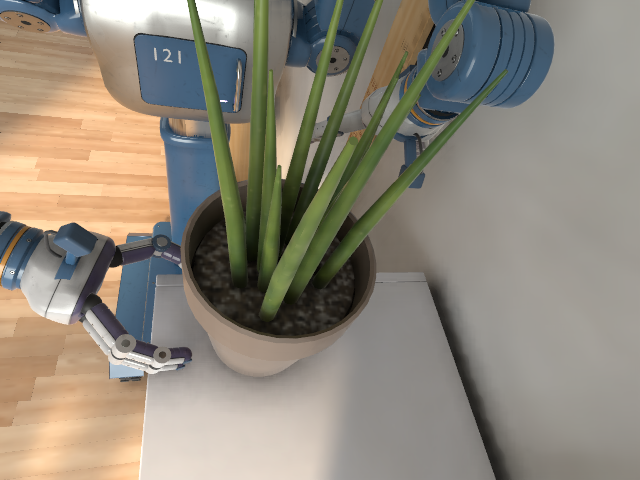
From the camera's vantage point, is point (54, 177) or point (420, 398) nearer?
point (420, 398)

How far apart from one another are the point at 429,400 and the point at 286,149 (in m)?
1.322

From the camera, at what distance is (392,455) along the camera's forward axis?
0.419 meters

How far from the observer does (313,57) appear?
659 mm

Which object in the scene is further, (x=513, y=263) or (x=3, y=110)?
(x=3, y=110)

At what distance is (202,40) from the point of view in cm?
15.4

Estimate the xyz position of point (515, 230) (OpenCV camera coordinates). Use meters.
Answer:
(0.217, -0.011, 0.437)

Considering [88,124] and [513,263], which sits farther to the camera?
[88,124]

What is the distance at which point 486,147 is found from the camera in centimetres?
48.4

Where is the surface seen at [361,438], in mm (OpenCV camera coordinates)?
(44, 213, 421)

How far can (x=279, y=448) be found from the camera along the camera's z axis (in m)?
0.396

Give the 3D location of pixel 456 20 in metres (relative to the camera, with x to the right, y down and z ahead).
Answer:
(0.046, -0.074, 0.133)

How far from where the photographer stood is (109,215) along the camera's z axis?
1.799 metres

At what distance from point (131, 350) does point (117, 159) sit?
192.3 cm

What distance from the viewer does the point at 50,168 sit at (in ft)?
6.128

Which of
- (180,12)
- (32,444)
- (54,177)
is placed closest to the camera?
(180,12)

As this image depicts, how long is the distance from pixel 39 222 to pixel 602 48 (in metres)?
1.989

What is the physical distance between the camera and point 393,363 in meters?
0.481

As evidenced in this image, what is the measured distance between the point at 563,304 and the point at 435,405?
18.6 centimetres

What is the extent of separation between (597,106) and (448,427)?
36.3 centimetres

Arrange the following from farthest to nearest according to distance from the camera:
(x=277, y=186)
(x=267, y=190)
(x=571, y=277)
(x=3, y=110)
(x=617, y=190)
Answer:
1. (x=3, y=110)
2. (x=571, y=277)
3. (x=617, y=190)
4. (x=267, y=190)
5. (x=277, y=186)

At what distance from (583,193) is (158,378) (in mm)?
451

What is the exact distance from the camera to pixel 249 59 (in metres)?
0.605
